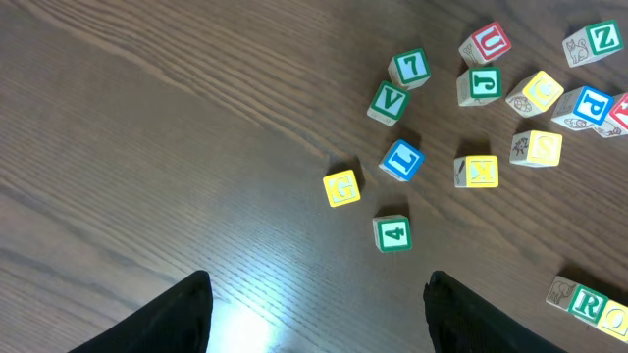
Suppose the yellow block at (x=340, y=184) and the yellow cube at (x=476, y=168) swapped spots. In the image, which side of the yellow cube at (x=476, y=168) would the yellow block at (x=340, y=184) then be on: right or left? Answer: Right.
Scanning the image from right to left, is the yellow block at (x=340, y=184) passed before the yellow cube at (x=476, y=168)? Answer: No.
